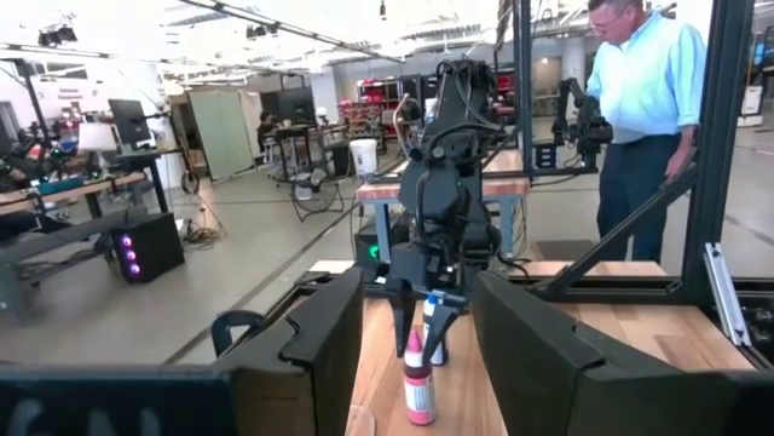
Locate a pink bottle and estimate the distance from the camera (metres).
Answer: (416,378), 0.463 m
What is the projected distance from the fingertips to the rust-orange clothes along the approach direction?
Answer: I don't see the rust-orange clothes anywhere in the frame.
